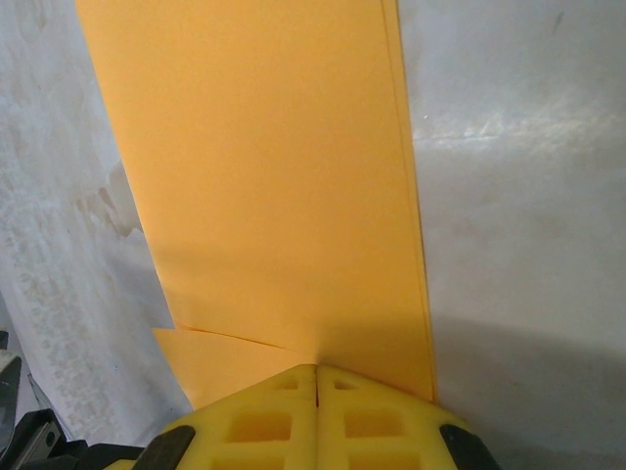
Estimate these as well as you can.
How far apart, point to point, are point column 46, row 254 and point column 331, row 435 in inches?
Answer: 10.9
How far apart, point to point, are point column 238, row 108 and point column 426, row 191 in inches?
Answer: 1.8
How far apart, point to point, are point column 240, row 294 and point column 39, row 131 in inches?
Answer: 6.3
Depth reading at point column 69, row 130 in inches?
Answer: 6.4
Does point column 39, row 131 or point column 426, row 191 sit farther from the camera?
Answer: point column 39, row 131
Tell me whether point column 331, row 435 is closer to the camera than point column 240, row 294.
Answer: yes
